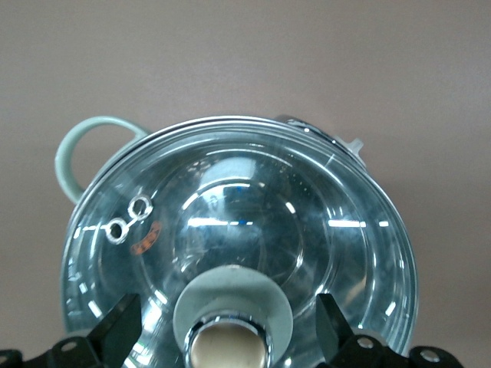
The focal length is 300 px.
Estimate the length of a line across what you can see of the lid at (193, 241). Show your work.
True size ≈ 23.0 cm
Endpoints: (66, 241), (409, 242)
Apparent size = √((409 - 66)² + (242 - 241)²) = 343 px
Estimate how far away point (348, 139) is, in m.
0.325
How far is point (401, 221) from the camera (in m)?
0.191
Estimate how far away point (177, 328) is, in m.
0.170
